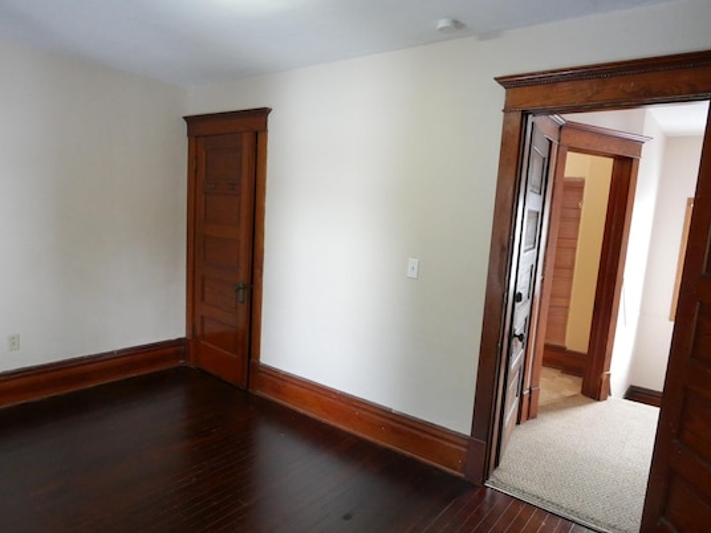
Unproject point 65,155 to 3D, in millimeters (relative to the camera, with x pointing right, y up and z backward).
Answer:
(-2097, 799, -3292)

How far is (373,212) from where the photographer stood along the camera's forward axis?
2.93 m

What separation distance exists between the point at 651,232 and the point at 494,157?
3.41m

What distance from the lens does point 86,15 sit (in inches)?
97.2

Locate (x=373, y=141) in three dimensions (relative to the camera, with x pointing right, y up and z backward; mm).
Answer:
(109, 778, -2901)

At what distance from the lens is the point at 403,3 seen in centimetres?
215

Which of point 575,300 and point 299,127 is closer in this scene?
point 299,127

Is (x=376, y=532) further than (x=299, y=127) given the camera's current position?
No

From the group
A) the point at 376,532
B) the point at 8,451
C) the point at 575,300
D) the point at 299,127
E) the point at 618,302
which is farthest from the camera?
the point at 575,300

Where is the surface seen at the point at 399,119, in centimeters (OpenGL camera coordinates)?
(26, 87, -278)

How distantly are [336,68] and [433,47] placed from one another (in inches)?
27.5

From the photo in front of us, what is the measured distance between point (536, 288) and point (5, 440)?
3529 millimetres

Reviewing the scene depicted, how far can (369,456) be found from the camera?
2785 millimetres

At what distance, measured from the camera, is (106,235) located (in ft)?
11.8

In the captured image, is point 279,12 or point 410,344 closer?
point 279,12

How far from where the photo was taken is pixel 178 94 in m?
3.97

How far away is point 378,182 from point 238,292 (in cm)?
153

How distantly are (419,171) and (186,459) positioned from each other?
2.15 metres

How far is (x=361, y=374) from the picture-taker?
9.97ft

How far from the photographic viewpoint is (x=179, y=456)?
2.63 m

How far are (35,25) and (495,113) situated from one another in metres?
2.67

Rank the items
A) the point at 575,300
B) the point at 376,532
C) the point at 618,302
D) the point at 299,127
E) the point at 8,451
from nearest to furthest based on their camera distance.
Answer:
the point at 376,532 → the point at 8,451 → the point at 299,127 → the point at 618,302 → the point at 575,300

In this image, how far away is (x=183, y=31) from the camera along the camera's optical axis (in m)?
2.63
